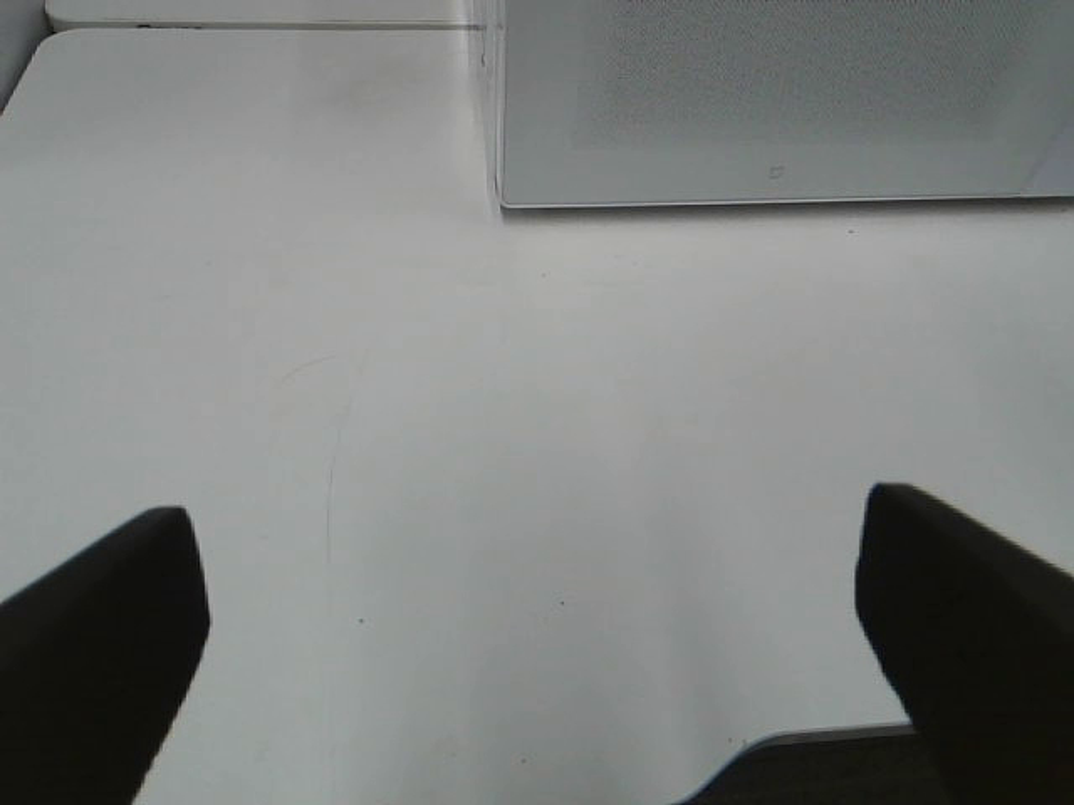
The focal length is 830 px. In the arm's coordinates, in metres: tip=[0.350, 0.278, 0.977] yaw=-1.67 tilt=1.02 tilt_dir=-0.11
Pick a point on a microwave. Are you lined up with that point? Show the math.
Microwave: pixel (625, 101)
Spot straight below the gripper: below the picture
Offset right in the picture ≈ 0.061 m
Offset up in the picture ≈ 0.370 m
Picture right, in the arm's axes = (cos(yaw), sin(yaw)) = (cos(-1.67), sin(-1.67)) = (-0.099, -0.995)
Picture up, in the arm's axes = (-sin(yaw), cos(yaw)) = (0.995, -0.099)
Move = offset right × picture right + offset up × picture up = 0.061 × (-0.099, -0.995) + 0.370 × (0.995, -0.099) = (0.362, -0.097) m
New position = tip + move = (0.350, 0.278) + (0.362, -0.097) = (0.712, 0.181) m
Length of the move = √(0.362² + (-0.097)²) = 0.375 m
Lined up (within 0.02 m)? 0.375 ≥ 0.02, so no
